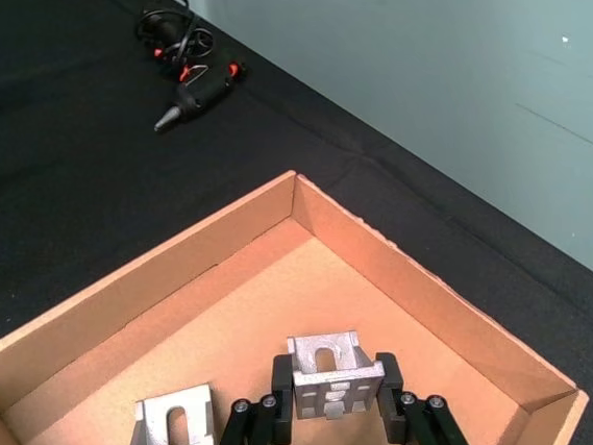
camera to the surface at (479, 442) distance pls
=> 8.1 inches
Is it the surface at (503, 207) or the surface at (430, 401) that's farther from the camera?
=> The surface at (503, 207)
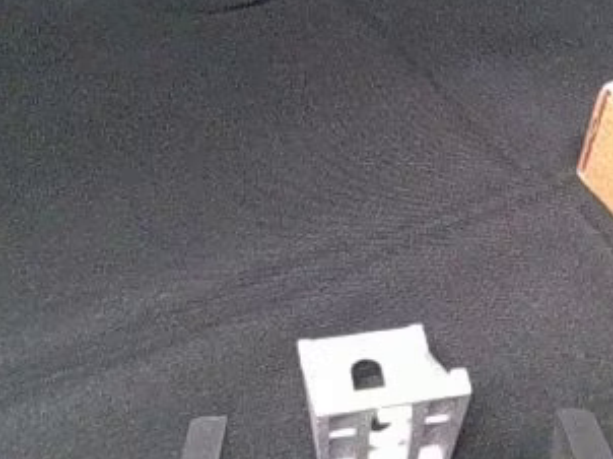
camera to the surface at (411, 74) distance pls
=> 11.9 inches
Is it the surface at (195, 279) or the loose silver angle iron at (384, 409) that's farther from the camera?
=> The surface at (195, 279)
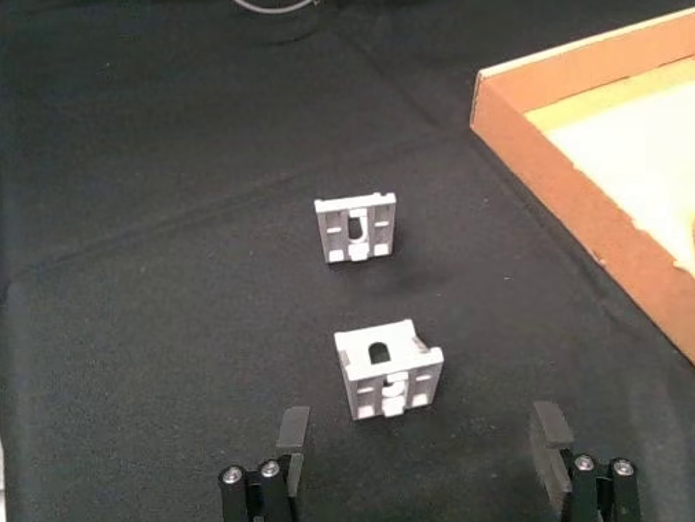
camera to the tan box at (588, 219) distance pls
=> 10.3 inches
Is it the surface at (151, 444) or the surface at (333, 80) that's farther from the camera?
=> The surface at (333, 80)
